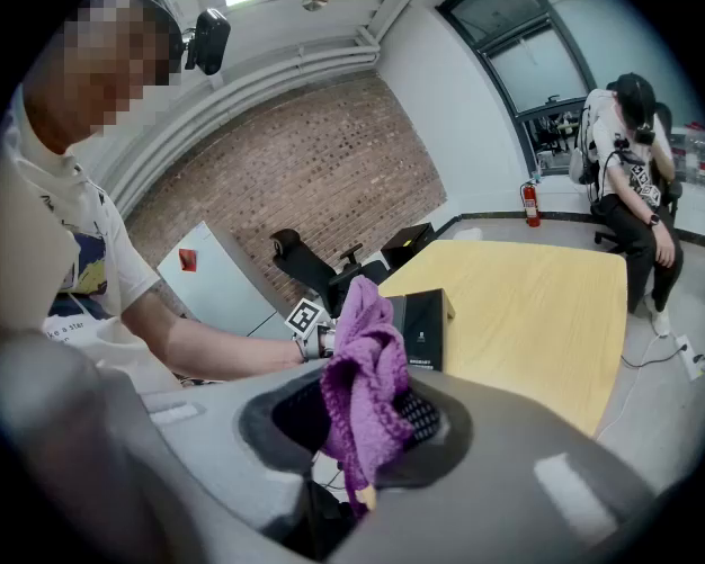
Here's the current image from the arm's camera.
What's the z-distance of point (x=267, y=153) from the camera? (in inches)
approx. 54.5 in
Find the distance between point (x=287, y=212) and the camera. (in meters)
approx. 1.608 m
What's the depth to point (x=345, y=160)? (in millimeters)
approx. 1639 mm
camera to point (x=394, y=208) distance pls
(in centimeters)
approx. 196.1 cm
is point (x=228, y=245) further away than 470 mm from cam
yes
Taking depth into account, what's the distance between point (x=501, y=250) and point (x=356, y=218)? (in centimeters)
approx. 165.2 cm
